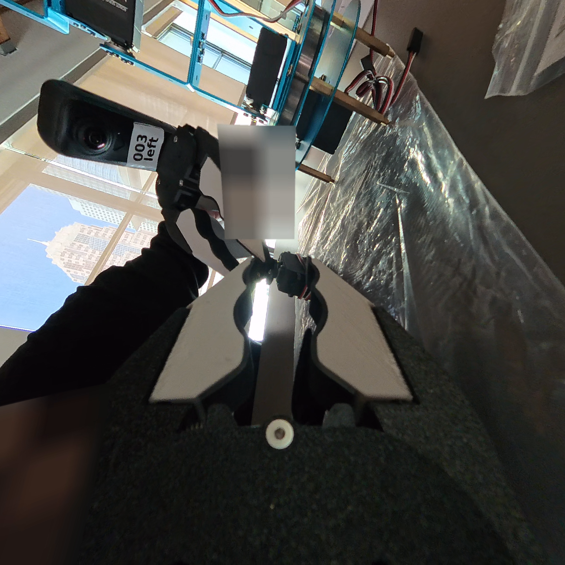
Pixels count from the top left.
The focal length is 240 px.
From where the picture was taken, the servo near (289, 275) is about 6.9 inches away.
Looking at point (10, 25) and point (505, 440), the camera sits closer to point (505, 440).
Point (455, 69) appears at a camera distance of 4.7 inches.
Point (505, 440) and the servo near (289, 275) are 5.2 inches apart.
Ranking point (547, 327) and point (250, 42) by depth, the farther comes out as point (250, 42).
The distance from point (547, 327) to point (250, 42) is 208.8 inches.
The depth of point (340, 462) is 1.9 inches.
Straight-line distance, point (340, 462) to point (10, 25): 149.4 inches.
